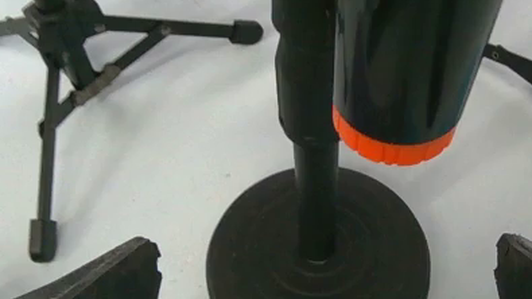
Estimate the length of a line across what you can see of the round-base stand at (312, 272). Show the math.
Real size ≈ 10.7 cm
Opposite edges: (208, 272), (428, 272)
Size in the image = 428 − 208 = 220 px
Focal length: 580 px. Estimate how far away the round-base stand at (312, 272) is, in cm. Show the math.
Depth = focal length × real size ÷ size in the image = 580 × 10.7 ÷ 220 = 28.2 cm
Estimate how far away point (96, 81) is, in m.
0.340
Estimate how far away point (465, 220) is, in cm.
30.8
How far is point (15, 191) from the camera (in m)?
0.317
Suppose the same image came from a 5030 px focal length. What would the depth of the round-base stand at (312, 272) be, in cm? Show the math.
Depth = focal length × real size ÷ size in the image = 5030 × 10.7 ÷ 220 = 244.6 cm
